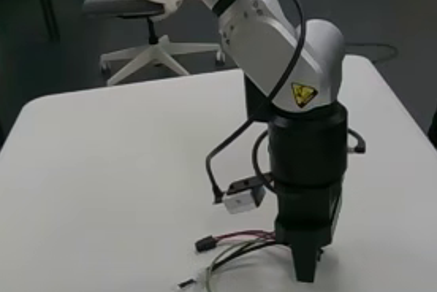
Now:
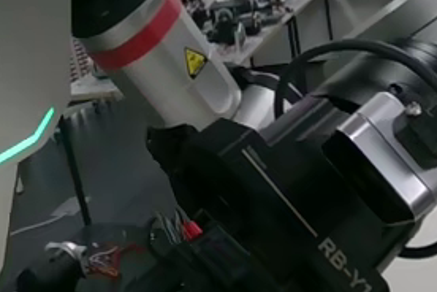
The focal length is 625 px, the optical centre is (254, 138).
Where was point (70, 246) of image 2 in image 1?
out of view
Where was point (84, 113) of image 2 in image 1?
out of view
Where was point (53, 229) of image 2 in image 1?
out of view
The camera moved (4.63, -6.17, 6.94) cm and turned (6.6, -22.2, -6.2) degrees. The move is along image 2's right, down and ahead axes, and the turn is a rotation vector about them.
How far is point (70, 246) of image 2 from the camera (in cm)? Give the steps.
Same point in image 1: out of view, so can't triangulate
Depth by eye ≈ 206.1 cm
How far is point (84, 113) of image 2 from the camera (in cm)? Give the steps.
Same point in image 1: out of view, so can't triangulate
Depth by eye ≈ 458.7 cm
